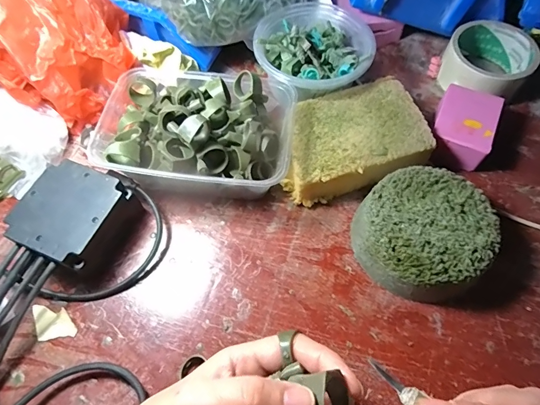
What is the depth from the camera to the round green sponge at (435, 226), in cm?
30.1
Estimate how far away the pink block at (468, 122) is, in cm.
35.0
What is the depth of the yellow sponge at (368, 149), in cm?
34.3
